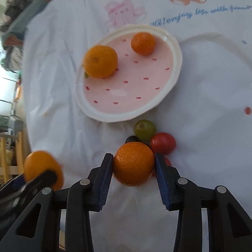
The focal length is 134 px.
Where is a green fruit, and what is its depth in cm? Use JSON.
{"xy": [145, 128], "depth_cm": 17.5}
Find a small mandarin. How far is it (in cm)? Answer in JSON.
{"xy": [133, 166], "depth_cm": 10.8}
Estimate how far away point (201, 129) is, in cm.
15.7
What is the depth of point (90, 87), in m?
0.24
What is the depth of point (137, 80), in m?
0.22
